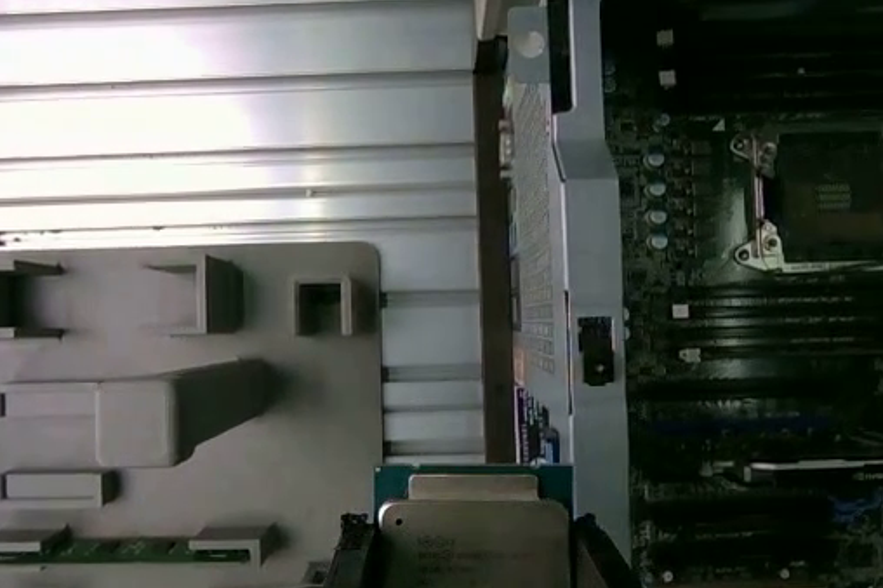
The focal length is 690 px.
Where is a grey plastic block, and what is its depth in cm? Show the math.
Pixel: (26, 489)
Opposite edges: (0, 489), (115, 489)
Span in the image = 115 - 0 = 115 px
Physical span: about 5.9 cm
Distance from the camera = focal length * physical span / span in the image = 690 * 5.9 / 115 = 35.4 cm
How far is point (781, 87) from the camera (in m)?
0.35
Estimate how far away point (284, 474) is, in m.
0.36
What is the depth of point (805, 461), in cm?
27.6
